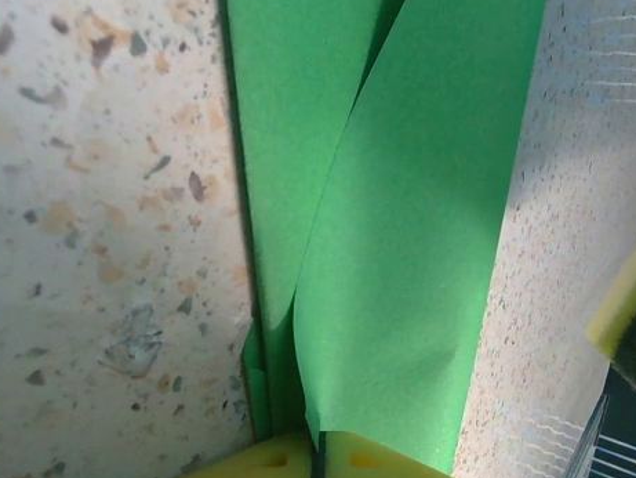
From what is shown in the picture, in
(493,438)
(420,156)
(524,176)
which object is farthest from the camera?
(493,438)

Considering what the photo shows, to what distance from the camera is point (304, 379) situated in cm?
8.9

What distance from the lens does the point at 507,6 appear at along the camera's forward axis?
0.111 meters

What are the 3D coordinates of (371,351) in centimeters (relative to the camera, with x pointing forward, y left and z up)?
(10.6, -1.1, -2.2)

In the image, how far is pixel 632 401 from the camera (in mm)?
687

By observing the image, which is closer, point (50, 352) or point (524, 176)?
point (50, 352)

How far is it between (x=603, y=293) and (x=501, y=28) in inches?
14.52

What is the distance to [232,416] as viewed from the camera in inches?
3.12

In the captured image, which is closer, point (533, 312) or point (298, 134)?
point (298, 134)

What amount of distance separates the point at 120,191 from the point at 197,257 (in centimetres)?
1.4

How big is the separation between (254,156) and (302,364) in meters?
0.037

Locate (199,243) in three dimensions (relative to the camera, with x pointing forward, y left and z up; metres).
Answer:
(0.067, 0.015, -0.001)

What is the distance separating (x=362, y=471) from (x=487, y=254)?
2.93 inches

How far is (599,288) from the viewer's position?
0.388 metres

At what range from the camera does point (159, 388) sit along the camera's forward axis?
67 mm

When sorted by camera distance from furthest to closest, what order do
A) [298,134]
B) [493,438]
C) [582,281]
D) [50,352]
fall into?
1. [582,281]
2. [493,438]
3. [298,134]
4. [50,352]

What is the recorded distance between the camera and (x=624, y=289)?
0.077m

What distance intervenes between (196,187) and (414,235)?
2.12 inches

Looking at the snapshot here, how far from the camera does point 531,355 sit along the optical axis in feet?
0.811

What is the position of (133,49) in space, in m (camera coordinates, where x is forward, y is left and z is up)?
(0.055, 0.019, 0.019)

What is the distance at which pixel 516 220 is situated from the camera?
17.8 cm

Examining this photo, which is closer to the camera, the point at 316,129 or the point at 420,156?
the point at 316,129
